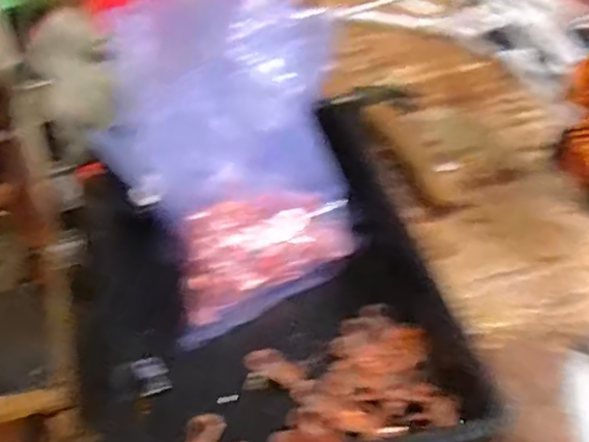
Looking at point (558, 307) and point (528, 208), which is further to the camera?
point (528, 208)

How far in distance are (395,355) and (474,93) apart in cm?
41.0

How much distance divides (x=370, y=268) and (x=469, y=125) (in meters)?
0.25

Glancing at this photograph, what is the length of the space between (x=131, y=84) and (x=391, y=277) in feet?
0.94

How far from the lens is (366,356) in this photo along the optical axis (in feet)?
1.51

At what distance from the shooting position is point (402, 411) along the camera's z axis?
1.403 feet

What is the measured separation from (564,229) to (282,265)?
11.24 inches

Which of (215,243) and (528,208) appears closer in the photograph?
(215,243)

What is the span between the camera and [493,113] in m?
0.72

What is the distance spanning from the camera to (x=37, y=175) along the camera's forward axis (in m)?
0.50

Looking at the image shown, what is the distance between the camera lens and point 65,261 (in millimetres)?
451

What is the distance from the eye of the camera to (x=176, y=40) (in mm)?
508

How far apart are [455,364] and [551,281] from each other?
0.549 feet

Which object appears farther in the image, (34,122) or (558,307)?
(558,307)

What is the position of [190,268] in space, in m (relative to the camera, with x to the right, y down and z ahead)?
(-0.083, 0.038, 0.478)

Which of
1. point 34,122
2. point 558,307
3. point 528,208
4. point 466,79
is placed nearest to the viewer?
point 34,122

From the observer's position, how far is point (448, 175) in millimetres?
631

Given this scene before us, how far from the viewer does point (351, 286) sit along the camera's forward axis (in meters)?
0.54

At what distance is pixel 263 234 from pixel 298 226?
31 millimetres

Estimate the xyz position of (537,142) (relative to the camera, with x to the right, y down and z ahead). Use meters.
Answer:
(0.267, -0.086, 0.679)

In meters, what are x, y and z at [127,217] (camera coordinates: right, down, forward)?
(-0.164, -0.002, 0.589)

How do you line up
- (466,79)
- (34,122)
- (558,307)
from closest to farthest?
1. (34,122)
2. (558,307)
3. (466,79)

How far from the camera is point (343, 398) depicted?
0.44 m
